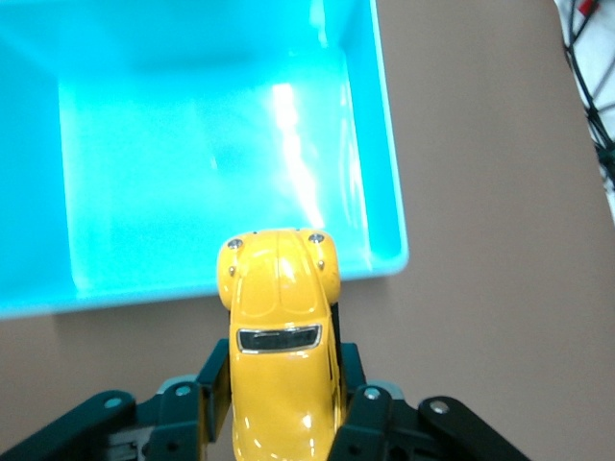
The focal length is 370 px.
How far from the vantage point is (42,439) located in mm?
95

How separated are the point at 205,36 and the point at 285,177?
6.01 inches

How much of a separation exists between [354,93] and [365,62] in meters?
0.05

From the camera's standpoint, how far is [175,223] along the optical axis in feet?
1.23

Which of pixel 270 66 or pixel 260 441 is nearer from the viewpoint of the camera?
pixel 260 441

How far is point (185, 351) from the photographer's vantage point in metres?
0.37

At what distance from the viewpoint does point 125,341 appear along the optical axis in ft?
1.20

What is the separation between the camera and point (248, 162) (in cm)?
38.1

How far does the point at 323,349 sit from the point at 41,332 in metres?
0.36

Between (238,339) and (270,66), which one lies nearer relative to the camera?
(238,339)

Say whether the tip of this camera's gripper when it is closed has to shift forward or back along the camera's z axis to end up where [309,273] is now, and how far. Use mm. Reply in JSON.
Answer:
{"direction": "back", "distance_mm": 29}

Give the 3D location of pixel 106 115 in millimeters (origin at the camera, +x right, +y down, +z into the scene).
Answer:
(-211, -123, 381)

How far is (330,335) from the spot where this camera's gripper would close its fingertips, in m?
0.04

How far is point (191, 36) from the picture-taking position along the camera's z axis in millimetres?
349

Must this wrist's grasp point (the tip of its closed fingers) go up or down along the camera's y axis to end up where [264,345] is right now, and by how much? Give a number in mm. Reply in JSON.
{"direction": "up", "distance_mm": 24}

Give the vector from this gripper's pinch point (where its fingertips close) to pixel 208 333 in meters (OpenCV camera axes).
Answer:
(-0.091, 0.036, 0.203)

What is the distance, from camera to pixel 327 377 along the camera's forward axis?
13.0 centimetres

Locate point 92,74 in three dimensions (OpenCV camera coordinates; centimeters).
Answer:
(-22.4, -16.5, 37.9)

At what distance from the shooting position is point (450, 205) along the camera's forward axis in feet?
1.25

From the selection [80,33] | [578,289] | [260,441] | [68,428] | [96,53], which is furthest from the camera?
[578,289]

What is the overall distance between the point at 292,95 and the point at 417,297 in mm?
243

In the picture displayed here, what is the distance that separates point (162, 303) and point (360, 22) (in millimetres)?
320

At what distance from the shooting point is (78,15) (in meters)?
0.31

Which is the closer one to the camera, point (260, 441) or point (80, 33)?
point (260, 441)

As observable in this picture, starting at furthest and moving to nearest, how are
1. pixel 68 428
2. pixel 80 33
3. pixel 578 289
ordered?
1. pixel 578 289
2. pixel 80 33
3. pixel 68 428

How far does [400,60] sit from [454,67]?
0.189ft

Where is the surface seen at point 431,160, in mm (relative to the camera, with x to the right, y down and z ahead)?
(125, -76, 383)
